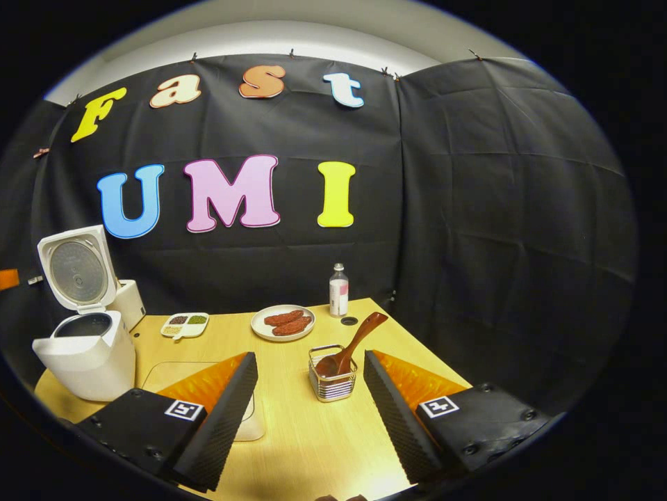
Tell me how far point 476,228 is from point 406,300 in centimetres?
54.1

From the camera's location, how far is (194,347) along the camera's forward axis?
1.537 feet

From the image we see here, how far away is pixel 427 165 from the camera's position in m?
0.910

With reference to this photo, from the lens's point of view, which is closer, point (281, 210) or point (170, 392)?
point (170, 392)

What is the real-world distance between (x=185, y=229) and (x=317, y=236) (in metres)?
0.523

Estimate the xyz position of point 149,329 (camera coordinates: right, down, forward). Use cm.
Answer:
(-60.6, 29.8, 49.7)

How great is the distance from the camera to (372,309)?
769 millimetres

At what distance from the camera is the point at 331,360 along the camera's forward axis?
0.358 m

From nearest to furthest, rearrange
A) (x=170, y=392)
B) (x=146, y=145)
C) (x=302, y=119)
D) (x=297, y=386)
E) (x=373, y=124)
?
(x=170, y=392) → (x=297, y=386) → (x=146, y=145) → (x=302, y=119) → (x=373, y=124)

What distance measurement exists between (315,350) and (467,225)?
2.526ft

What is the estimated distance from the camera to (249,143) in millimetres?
707

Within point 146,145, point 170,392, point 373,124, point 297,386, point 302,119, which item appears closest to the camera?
point 170,392

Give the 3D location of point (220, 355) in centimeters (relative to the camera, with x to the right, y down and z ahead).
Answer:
(-28.5, 31.0, 45.6)

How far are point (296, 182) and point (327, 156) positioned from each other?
7.95 inches

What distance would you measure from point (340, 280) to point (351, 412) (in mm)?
453

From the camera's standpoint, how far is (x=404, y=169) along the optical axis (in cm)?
103.0

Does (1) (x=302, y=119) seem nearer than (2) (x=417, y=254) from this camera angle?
Yes

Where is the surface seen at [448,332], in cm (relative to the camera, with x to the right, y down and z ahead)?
(52.5, 40.5, 82.9)

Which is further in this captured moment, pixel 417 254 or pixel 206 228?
pixel 417 254

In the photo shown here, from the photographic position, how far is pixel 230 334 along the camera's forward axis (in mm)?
568

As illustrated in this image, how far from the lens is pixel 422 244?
98.1 centimetres

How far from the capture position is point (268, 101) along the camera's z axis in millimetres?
704

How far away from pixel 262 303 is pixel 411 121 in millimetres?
1245
